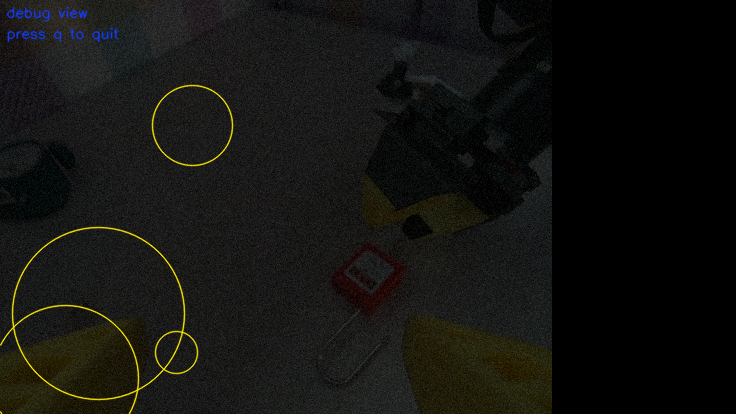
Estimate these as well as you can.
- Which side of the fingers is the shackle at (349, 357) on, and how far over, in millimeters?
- Right: 57 mm.
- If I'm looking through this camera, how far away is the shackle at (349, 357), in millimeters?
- 245 mm.
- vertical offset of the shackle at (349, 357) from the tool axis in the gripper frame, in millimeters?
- Down: 133 mm.
